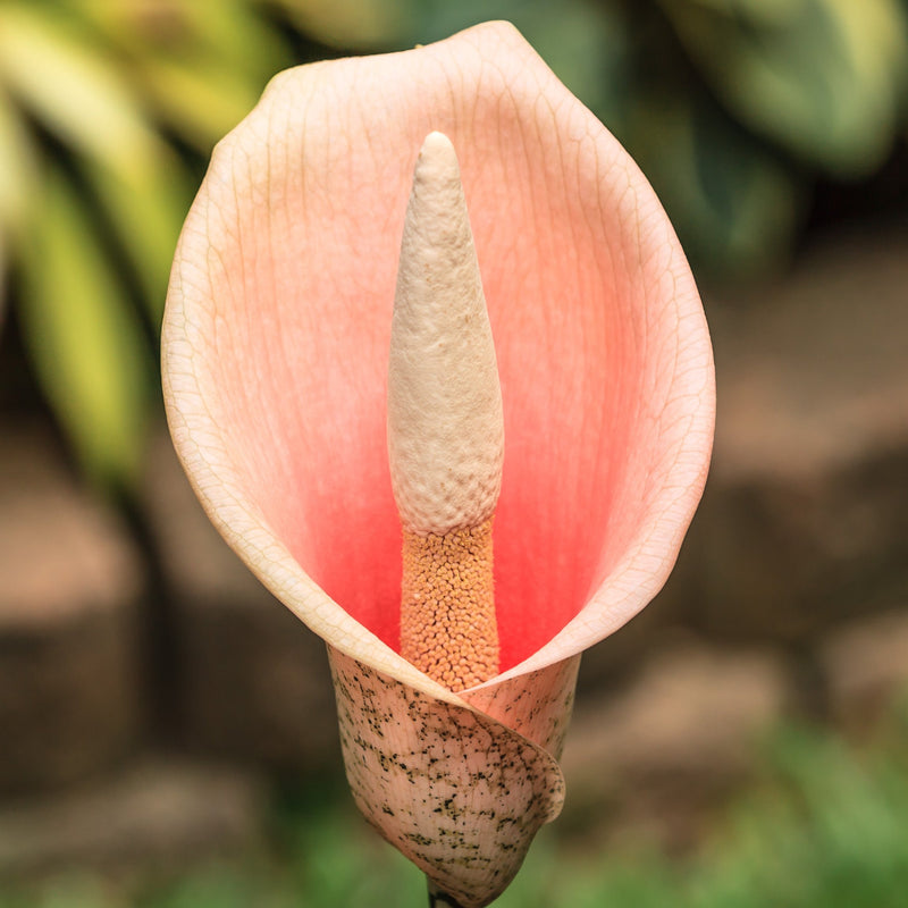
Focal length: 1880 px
[INFO] estimated width of the green leaf at <84, 338> (inches): 2
[INFO] the cream colored spadix tip at <443, 361> max extent (inches): 3
[INFO] the green leaf at <84, 338>-the cream colored spadix tip at <443, 361> closer to camera: cream colored spadix tip
[INFO] true distance the green leaf at <84, 338> to the cream colored spadix tip at <443, 361> (inches): 24
